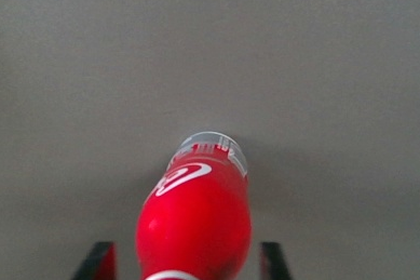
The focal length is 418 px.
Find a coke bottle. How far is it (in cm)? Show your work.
Pixel: (192, 233)
Edge pixels: (136, 248), (241, 265)
Span in the image = √((241 − 136)² + (265 − 248)²) = 106 px
Real span ≈ 4.0 cm
Distance from the camera = focal length × real span / span in the image = 418 × 4.0 / 106 = 15.8 cm
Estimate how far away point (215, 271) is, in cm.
13.9
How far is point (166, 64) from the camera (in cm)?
27.9
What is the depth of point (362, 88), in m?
0.278
